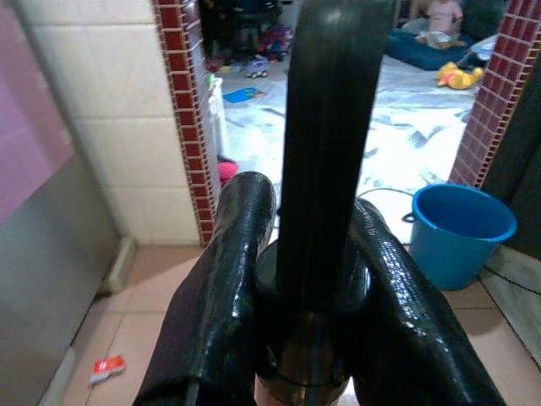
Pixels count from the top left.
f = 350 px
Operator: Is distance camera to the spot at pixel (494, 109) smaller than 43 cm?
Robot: nope
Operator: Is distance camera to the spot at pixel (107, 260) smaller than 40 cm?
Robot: nope
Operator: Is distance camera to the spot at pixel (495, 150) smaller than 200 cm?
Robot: yep
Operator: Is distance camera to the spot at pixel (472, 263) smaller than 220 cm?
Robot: yep
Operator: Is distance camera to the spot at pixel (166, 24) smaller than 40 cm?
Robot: nope
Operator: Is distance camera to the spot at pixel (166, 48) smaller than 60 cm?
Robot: nope
